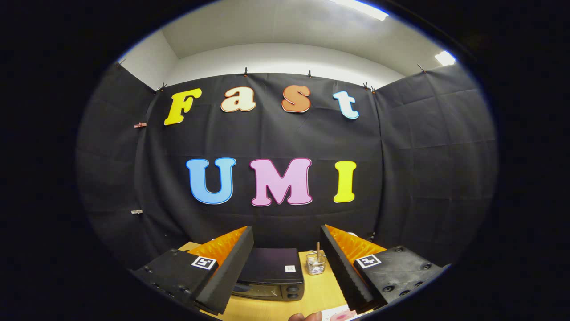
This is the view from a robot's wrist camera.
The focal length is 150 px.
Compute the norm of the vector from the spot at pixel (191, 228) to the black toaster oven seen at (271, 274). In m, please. 0.763 m.
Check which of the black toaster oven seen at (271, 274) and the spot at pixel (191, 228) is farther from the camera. The spot at pixel (191, 228).
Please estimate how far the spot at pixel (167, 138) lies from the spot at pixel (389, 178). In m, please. 1.713 m.
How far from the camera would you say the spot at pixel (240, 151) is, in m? 0.856 m.
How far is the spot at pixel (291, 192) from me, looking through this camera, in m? 0.871 m.
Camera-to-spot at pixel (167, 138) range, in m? 0.781 m.
